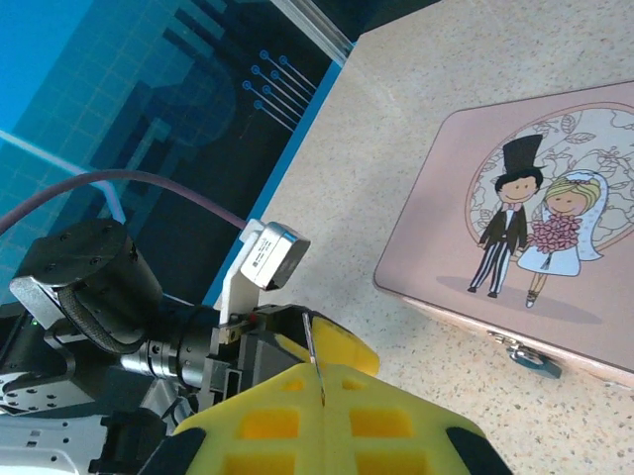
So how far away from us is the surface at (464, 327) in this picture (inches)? 11.7 in
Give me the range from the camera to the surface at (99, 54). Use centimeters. 64.1 cm
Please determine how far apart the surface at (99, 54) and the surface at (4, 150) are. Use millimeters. 215 mm
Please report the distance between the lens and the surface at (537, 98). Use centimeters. 28.6 cm
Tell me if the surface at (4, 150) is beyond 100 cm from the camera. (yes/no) no
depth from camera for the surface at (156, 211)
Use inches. 28.8 in
